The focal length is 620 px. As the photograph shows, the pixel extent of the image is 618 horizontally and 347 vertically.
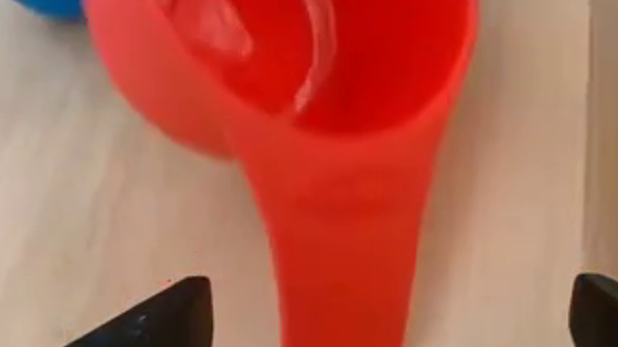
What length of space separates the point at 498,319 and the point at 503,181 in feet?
0.114

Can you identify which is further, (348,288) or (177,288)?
(348,288)

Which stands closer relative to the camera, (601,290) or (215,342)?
(601,290)

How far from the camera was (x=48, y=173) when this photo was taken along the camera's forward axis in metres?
0.200

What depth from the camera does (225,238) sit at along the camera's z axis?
16.9 centimetres

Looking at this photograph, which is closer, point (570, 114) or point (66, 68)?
point (570, 114)

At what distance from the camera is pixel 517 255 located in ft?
0.468

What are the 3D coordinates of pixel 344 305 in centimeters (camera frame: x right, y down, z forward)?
(0.8, 2.8, 13.2)

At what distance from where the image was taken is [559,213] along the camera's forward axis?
0.473 feet

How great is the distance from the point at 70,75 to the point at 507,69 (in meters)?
0.145

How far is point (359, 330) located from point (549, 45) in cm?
9.2

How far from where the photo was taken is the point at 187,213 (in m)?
0.177

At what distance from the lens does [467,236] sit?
149mm

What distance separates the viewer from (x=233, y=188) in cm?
17.6

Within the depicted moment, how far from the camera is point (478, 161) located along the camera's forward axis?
0.157 meters

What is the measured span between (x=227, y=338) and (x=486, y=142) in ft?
0.270

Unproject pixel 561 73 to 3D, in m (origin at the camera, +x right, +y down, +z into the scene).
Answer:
(0.066, -0.026, 0.161)
